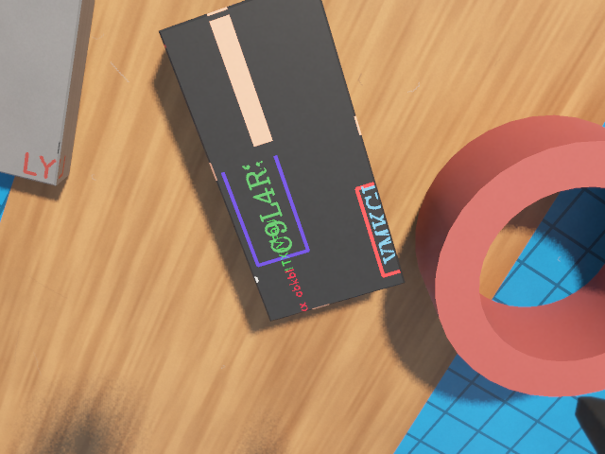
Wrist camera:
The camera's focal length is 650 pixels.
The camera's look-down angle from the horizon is 69°.
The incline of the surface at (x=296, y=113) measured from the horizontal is 0°.
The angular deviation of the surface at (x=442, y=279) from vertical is 90°.
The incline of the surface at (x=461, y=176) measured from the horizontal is 90°.
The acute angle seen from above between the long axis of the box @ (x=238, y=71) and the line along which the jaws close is 72°.
